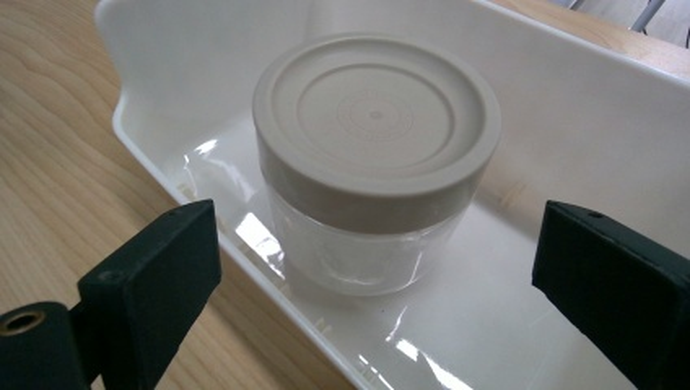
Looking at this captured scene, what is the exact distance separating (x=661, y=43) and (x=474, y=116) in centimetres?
32.8

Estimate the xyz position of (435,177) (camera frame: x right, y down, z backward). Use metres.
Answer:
(0.024, -0.004, -0.094)

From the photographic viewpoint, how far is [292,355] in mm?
150

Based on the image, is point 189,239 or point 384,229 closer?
point 189,239

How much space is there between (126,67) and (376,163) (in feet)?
0.428

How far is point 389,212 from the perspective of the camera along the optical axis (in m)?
0.095

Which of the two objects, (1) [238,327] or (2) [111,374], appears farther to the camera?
(1) [238,327]

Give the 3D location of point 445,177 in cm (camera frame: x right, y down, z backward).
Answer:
(2.7, -0.4, -9.5)

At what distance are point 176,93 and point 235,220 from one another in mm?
74

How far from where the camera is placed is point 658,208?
146 millimetres

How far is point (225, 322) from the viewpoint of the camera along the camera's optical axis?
15.8cm

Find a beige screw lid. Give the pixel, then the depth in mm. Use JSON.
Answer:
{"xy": [375, 122], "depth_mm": 116}

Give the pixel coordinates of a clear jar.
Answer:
(366,236)

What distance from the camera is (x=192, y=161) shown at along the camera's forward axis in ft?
0.684

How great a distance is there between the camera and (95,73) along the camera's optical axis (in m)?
0.261

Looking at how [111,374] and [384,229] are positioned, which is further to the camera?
[384,229]

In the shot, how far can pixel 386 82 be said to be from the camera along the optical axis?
0.127m

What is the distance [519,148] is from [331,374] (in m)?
0.138

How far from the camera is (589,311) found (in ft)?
0.255
